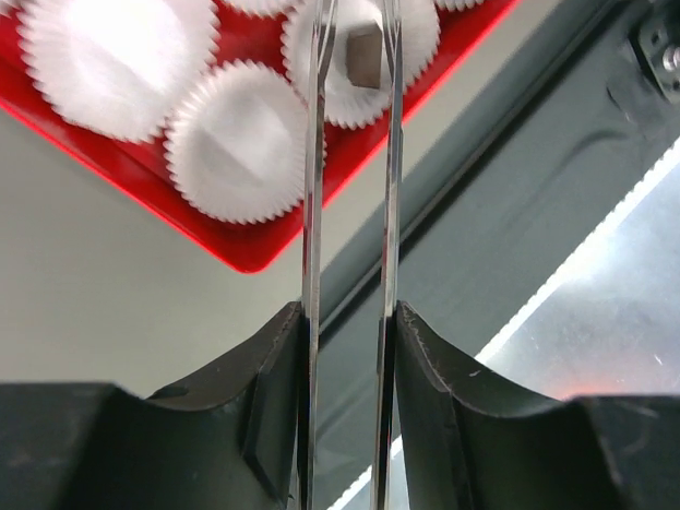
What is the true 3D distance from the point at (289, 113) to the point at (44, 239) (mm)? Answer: 146
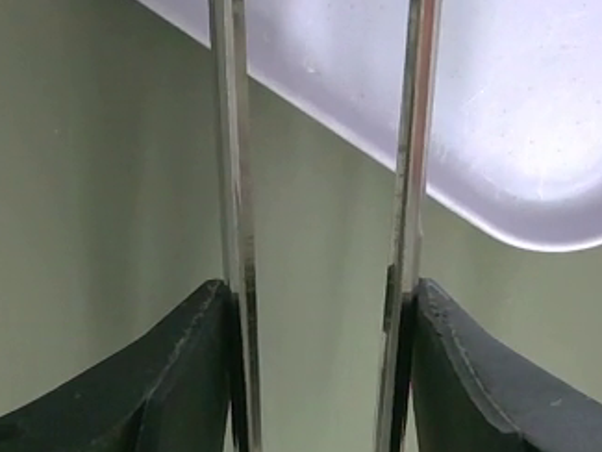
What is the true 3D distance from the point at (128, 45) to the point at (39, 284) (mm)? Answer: 76
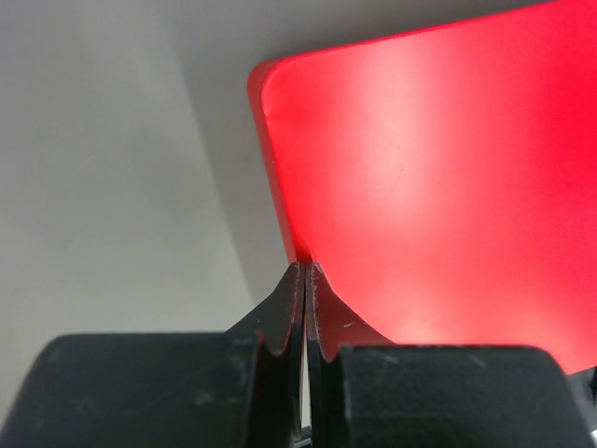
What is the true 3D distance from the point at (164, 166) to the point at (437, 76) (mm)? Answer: 131
